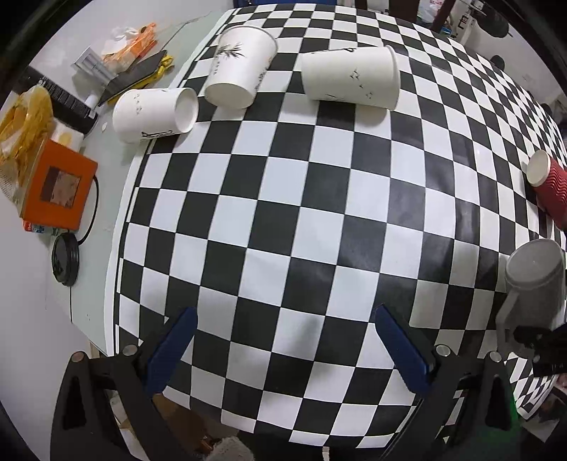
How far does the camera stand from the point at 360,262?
0.586 ft

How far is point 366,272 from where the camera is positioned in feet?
0.580

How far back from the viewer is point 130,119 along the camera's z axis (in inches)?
6.62

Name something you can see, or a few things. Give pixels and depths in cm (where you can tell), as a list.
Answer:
- checkered cloth [284,213]: 19.1 cm
- red ribbed cup [549,188]

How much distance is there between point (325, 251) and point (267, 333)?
0.089m

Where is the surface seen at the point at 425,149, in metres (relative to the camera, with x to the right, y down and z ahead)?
(0.149, -0.096, 0.181)

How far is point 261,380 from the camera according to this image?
17.7 cm

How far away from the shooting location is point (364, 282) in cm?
17.6

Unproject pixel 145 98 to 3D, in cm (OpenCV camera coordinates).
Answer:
(-15.1, -15.3, 16.2)

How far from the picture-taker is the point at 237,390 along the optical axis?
0.178 m

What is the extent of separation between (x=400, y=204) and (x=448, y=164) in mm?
86

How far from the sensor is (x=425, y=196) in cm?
17.6

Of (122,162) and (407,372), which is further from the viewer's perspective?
(122,162)

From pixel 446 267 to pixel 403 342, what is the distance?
0.140 metres

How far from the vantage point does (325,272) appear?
0.595ft

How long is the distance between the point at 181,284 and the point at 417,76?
389mm

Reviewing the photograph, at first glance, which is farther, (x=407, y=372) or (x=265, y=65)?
(x=265, y=65)

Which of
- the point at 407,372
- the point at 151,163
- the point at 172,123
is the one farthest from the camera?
the point at 151,163
